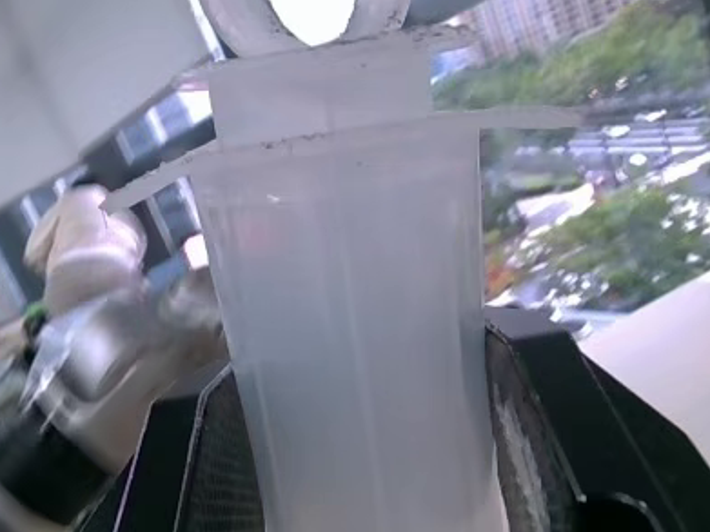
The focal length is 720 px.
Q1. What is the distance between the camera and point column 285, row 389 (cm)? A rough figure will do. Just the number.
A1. 9

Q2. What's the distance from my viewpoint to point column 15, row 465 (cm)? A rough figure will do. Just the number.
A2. 26

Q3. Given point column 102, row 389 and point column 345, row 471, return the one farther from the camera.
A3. point column 102, row 389

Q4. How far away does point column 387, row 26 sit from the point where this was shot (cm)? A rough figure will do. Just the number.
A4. 8

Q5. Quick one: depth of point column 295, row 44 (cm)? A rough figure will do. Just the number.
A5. 8

